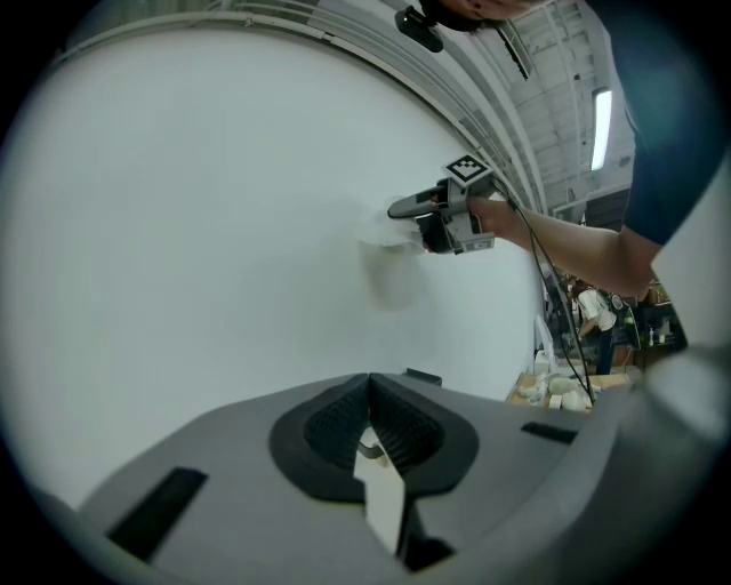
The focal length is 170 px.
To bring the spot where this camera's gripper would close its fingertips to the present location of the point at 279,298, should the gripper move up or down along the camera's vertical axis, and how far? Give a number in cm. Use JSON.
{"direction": "up", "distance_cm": 4.2}

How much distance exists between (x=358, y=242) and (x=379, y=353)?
8.35 inches

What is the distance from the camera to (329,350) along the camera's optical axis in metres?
0.259

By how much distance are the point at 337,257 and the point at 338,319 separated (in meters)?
0.105

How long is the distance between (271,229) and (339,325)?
0.608ft

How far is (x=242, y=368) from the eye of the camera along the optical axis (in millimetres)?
189

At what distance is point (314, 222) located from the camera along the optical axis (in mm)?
276

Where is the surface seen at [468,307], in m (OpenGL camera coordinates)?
(0.341, -0.056, -0.521)

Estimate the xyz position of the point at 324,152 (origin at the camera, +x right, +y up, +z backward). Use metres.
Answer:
(-0.088, 0.299, -0.308)

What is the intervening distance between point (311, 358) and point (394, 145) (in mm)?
633

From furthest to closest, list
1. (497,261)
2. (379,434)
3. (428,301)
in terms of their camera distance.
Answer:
(497,261)
(428,301)
(379,434)

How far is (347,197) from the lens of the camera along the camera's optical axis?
322 mm

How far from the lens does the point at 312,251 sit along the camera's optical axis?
10.53 inches

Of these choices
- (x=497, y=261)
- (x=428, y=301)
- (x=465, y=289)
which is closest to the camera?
(x=428, y=301)

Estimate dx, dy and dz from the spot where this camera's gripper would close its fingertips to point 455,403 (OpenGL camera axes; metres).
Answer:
(0.033, 0.001, 0.044)

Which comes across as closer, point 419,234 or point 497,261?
point 419,234

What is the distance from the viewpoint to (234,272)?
0.201 metres

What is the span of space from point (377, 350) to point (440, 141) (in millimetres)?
1088

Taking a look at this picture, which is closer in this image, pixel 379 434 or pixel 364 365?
pixel 379 434

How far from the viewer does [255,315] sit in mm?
209

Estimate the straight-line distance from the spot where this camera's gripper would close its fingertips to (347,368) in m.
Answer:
0.180

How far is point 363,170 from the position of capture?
35.9 centimetres

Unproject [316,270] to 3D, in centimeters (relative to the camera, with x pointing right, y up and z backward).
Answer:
(-7.8, 3.3, -26.7)

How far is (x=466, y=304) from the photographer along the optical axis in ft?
1.689

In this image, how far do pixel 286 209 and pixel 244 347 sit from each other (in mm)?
218

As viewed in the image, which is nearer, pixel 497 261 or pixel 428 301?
pixel 428 301

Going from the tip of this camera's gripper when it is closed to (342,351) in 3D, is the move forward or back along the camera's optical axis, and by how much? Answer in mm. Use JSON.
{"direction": "forward", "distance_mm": 160}
